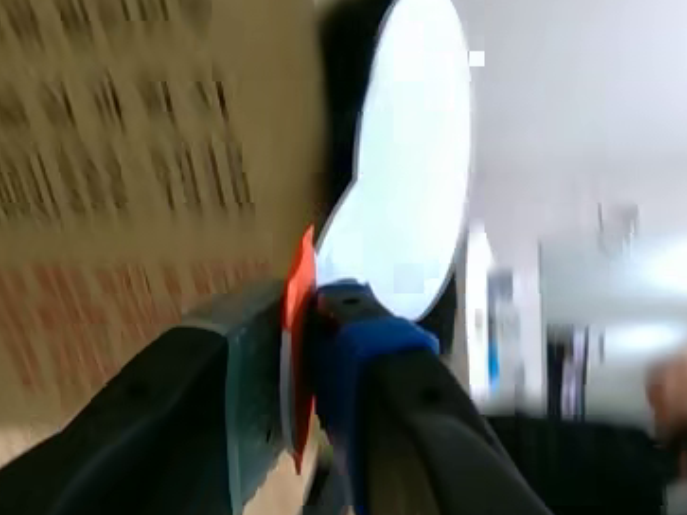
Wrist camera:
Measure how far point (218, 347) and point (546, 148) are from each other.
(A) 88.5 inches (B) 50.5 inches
A
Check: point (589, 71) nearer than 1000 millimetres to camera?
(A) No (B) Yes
A
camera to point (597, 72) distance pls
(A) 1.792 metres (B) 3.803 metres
A
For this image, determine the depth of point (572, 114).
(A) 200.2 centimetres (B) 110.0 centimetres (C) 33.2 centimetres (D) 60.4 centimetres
A
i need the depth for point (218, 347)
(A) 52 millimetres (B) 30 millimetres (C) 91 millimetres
C
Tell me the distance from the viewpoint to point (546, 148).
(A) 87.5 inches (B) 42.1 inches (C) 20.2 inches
A
